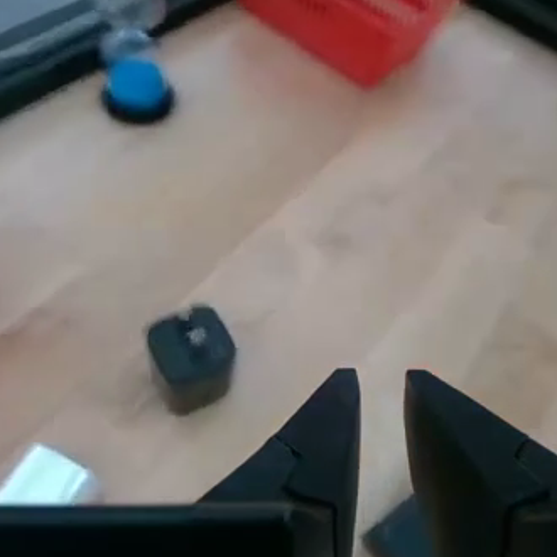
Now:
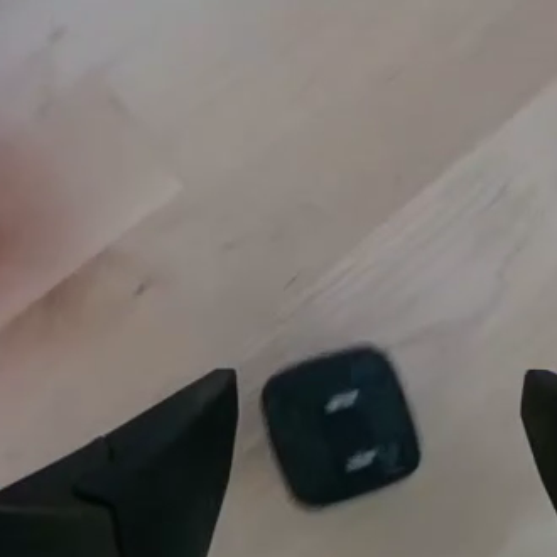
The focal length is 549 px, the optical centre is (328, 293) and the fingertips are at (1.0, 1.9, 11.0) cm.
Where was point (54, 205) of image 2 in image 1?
[2, 286]
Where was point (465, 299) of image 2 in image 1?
[263, 302]
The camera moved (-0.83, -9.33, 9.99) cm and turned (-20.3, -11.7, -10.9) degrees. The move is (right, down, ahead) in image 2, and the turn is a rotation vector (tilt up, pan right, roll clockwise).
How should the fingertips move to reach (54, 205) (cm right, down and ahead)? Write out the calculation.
In image 1: (2, 286)
Lens distortion: small
With the camera's turn undone = (2, 286) rotated by (20.3, 11.7, 10.9) degrees = (144, 40)
Disparity in y = 40 - 205 = -165 px
Pixels from centre = 40 - 293 = -253 px
Depth = (focal length * move down - pixels from centre * move ahead) / disparity = (549 * (-9.33) - (-253) * 9.99) / (-165) = (-5122.17 - (-2527.47)) / (-165) = -2594.7 / (-165) = 15.7 cm
Right of the camera = (x - centre x) * depth / focal length = (54 - 328) * 15.7 / 549 = -7.8 cm
Down from the camera = (y - centre y) * depth / focal length = (205 - 293) * 15.7 / 549 = -2.5 cm
Offset = (right, down, depth) - fingertips = (-7.8, -2.5, 15.7) - (1.0, 1.9, 11.0) = (-8.8, -4.4, 4.7) cm
Would the fingertips close on that exact spot? no
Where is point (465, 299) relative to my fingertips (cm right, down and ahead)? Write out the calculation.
In image 1: (263, 302)
Lens distortion: small
With the camera's turn undone = (263, 302) rotated by (20.3, 11.7, 10.9) degrees = (394, 98)
Disparity in y = 98 - 299 = -201 px
Pixels from centre = 98 - 293 = -195 px
Depth = (focal length * move down - pixels from centre * move ahead) / disparity = (549 * (-9.33) - (-195) * 9.99) / (-201) = (-5122.17 - (-1948.05)) / (-201) = -3174.12 / (-201) = 15.8 cm
Right of the camera = (x - centre x) * depth / focal length = (465 - 328) * 15.8 / 549 = 3.9 cm
Down from the camera = (y - centre y) * depth / focal length = (299 - 293) * 15.8 / 549 = 0.2 cm
Offset = (right, down, depth) - fingertips = (3.9, 0.2, 15.8) - (1.0, 1.9, 11.0) = (2.9, -1.7, 4.8) cm
Would the fingertips close on that exact spot? no
